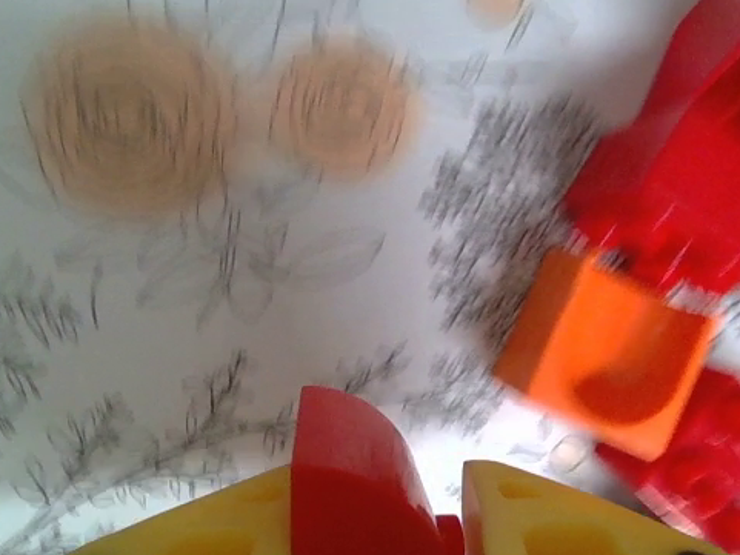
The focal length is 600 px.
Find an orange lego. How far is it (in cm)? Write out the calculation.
Location: (597, 351)
Edges: (522, 309), (687, 394)
Size in the image = sqrt((687 - 522)^2 + (394 - 309)^2) = 186 px
Physical size ≈ 3.6 cm
Depth = focal length * physical size / size in the image = 600 * 3.6 / 186 = 11.6 cm
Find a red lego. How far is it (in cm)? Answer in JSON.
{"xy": [731, 185], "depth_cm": 10.3}
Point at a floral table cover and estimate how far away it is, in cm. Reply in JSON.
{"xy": [88, 371], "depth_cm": 11.9}
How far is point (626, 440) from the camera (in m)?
0.12
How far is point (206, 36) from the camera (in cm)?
12.0
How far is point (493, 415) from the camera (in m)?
0.13
